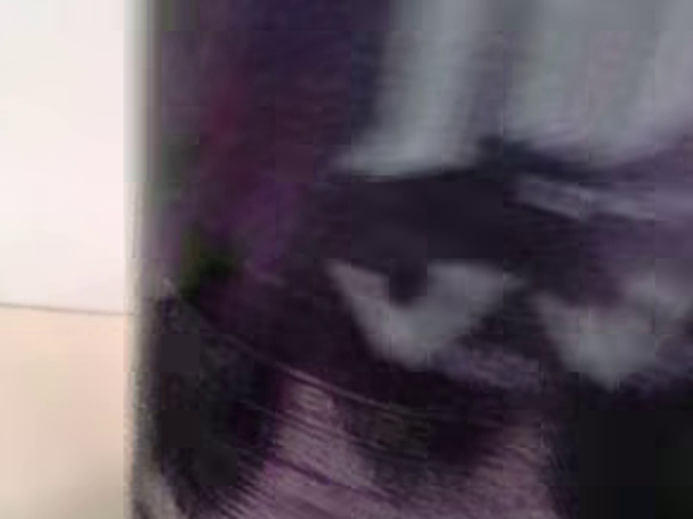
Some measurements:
The real-world distance between pixel (126, 195) and pixel (98, 389) is approximately 0.05 m.
The estimated distance from pixel (122, 77) to pixel (41, 413) is 0.08 m.
By my estimate, pixel (126, 195) is 0.22 m from the camera.
The distance from the camera to pixel (91, 411) comes out to 0.21 m.
The depth at pixel (48, 228) is 0.23 m.
The distance between the lens and pixel (122, 77) is 0.21 m.
